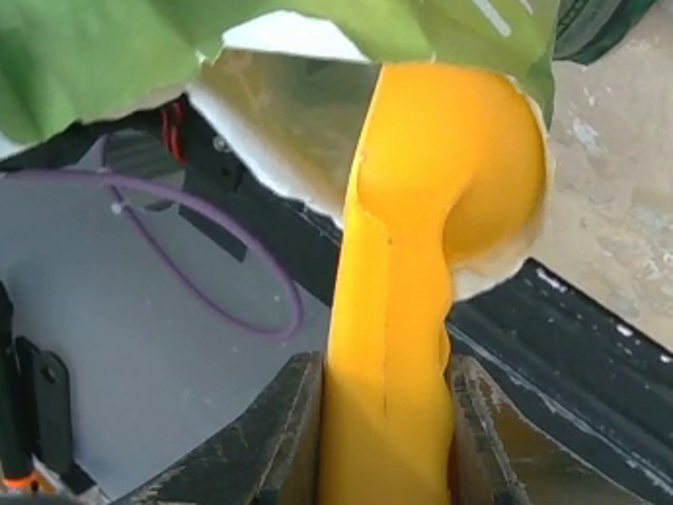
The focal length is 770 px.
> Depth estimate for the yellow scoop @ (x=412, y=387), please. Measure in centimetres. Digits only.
12.4
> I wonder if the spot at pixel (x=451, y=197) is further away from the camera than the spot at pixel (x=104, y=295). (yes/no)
No
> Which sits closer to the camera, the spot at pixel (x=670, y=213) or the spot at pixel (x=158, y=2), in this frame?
spot at pixel (x=158, y=2)
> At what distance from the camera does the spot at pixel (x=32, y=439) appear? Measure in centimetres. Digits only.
82.2
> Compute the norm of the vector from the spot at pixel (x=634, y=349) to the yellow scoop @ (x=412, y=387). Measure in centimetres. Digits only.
28.4
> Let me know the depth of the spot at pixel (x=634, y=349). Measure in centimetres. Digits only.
37.1
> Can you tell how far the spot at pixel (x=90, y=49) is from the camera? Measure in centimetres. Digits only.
18.4
